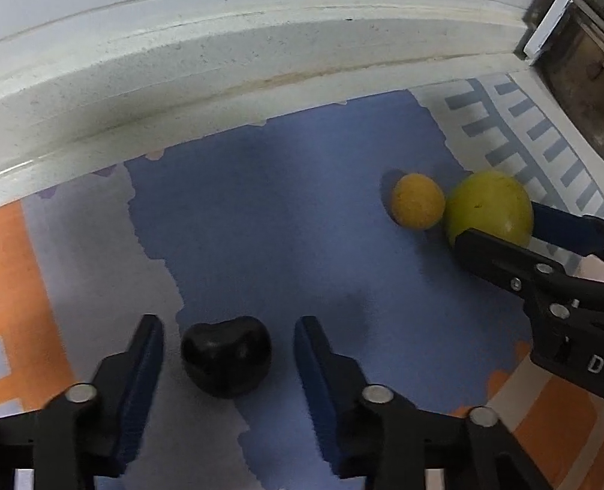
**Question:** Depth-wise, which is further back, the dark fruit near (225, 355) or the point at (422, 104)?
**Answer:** point at (422, 104)

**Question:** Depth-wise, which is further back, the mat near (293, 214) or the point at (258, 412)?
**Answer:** mat near (293, 214)

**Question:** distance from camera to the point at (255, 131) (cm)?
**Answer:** 18.0

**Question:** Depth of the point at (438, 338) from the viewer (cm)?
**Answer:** 16.1

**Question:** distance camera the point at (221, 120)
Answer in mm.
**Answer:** 178

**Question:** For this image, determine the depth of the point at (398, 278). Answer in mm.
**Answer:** 168

